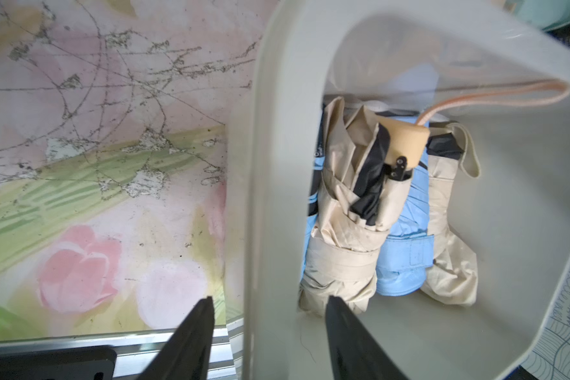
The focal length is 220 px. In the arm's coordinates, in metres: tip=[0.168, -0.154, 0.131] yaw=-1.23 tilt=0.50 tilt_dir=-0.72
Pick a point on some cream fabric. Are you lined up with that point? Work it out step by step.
Cream fabric: pixel (451, 282)
Where the gripper would land: (214, 218)
Gap right in the picture ~ 0.226 m
Gap up in the picture ~ -0.074 m
Picture right, in the arm's axes = (cos(yaw), sin(yaw)) = (cos(-1.23), sin(-1.23)) = (0.334, -0.942)
Picture up, in the arm's axes = (-sin(yaw), cos(yaw)) = (0.942, 0.334)
Move = gap right * picture right + gap up * picture up = 0.226 * (0.334, -0.942) + (-0.074) * (0.942, 0.334) = (0.006, -0.238) m
New position = tip + move = (0.168, -0.154) + (0.006, -0.238) = (0.174, -0.392) m
Length of the move = sqrt(0.006**2 + (-0.238)**2) = 0.238 m
Lined up (within 0.02 m)? 0.238 >= 0.02, so no
